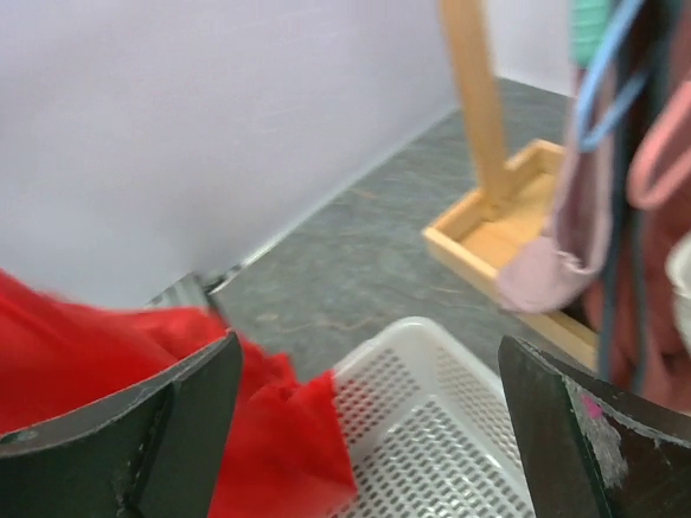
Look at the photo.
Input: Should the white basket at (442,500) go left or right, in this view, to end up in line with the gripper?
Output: Left
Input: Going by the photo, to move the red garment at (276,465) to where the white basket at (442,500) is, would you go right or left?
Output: Right
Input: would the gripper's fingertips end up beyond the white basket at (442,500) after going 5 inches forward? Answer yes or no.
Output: Yes
